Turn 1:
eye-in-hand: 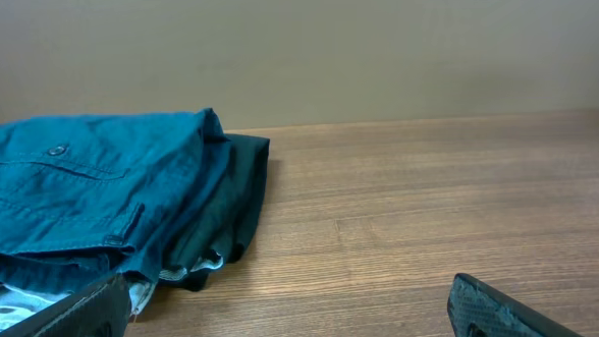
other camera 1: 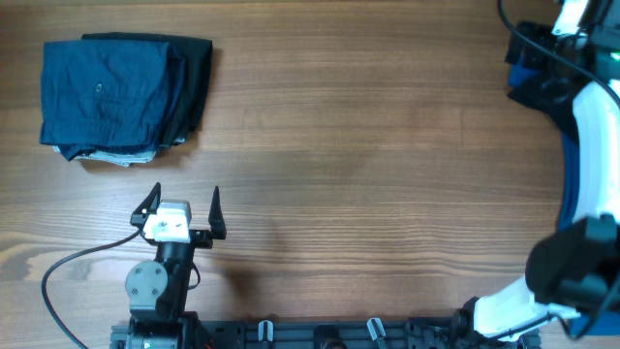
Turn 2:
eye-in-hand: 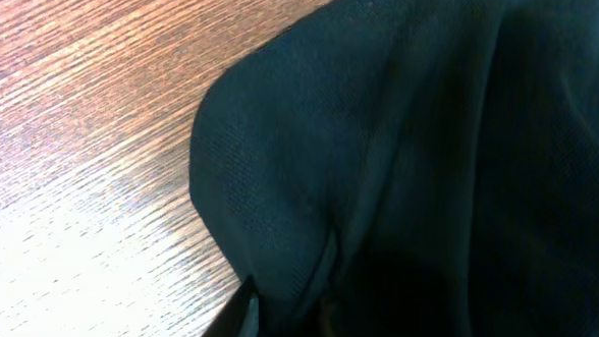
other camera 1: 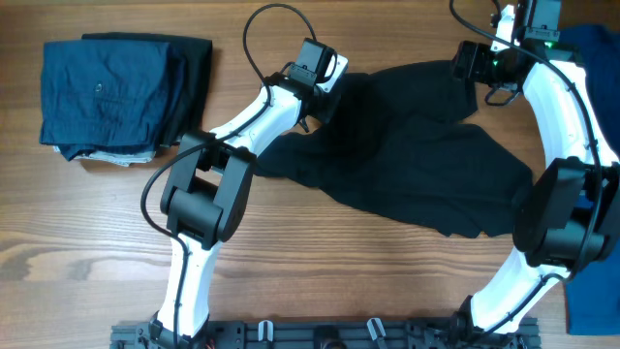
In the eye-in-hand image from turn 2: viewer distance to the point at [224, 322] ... 6.5 cm.
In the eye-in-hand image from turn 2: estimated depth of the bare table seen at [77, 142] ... 11.4 cm.
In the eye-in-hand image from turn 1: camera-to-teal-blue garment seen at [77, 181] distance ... 28.3 cm.
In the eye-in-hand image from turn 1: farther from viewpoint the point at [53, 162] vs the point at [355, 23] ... The point at [355, 23].
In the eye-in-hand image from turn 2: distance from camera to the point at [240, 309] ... 7.5 cm.
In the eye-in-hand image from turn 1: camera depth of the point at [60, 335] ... 6.6 cm.
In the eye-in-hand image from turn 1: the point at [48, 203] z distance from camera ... 25.0 cm.
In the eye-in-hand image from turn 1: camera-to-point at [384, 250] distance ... 34.0 cm.
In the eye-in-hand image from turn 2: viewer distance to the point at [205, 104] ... 11.5 cm.
